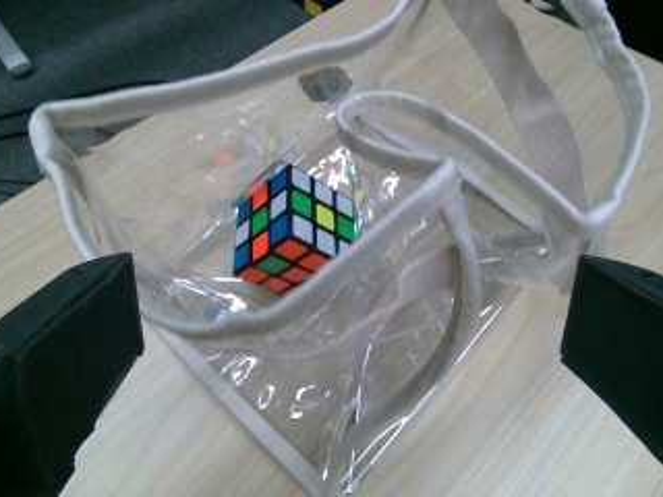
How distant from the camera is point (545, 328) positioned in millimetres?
308

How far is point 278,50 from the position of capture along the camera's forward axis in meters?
0.452

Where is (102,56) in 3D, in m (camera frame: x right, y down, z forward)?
(-0.744, -0.623, 1.410)

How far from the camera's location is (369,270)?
0.321 m

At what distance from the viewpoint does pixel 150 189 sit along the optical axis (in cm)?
35.7

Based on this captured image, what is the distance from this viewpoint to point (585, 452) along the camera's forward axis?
0.880 feet

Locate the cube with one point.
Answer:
(295, 226)

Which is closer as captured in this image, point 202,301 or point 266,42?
point 202,301

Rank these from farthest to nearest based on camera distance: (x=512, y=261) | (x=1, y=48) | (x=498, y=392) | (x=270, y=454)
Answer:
(x=1, y=48) → (x=512, y=261) → (x=498, y=392) → (x=270, y=454)

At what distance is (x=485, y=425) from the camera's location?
274 mm

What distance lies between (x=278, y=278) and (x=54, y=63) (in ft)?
4.981

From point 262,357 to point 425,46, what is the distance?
358 millimetres

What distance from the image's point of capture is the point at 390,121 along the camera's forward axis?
40.5 cm

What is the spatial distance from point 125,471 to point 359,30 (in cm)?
44.9

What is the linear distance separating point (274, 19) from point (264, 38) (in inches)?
4.23

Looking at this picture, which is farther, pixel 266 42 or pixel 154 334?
pixel 266 42

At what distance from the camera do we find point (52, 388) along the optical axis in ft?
0.199

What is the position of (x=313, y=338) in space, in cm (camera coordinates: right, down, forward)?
(-1.2, 5.9, 29.6)
